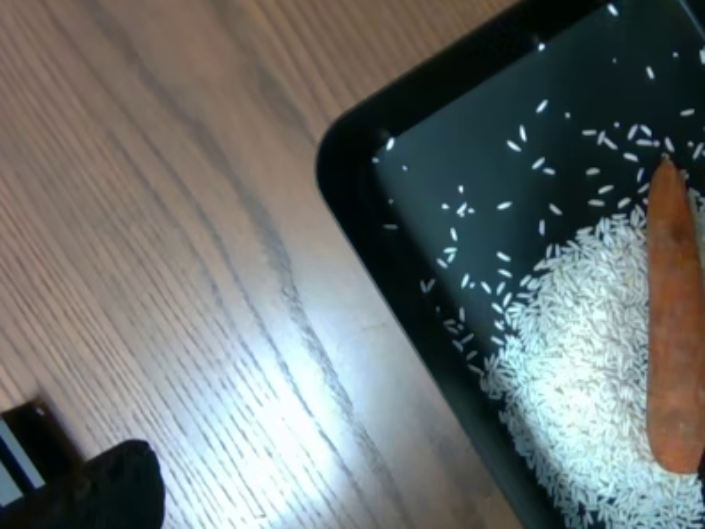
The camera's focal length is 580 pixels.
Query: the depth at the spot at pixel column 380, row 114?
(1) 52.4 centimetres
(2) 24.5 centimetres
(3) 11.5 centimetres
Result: 2
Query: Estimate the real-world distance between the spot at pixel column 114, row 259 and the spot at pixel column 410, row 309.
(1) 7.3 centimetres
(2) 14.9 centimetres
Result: 2
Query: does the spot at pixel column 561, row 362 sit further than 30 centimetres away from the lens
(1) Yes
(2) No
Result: 2
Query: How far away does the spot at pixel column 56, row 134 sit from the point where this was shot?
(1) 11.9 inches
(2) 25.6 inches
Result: 1
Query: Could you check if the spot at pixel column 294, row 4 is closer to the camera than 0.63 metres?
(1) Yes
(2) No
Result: 1
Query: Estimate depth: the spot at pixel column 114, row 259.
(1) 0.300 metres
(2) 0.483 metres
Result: 1
